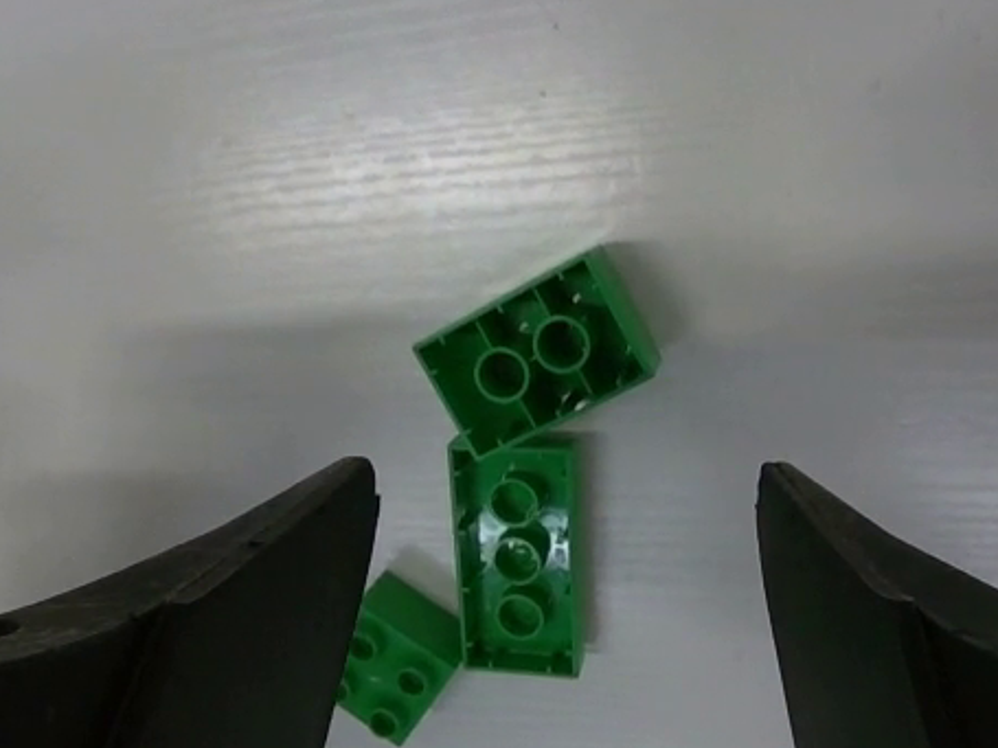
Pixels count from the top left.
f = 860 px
1. Moving the green brick at (516,496) toward the green lego at (560,345): up or down, as seen in the picture?
up
2. Does the green lego at (560,345) come in narrower than 0.06 meters?
yes
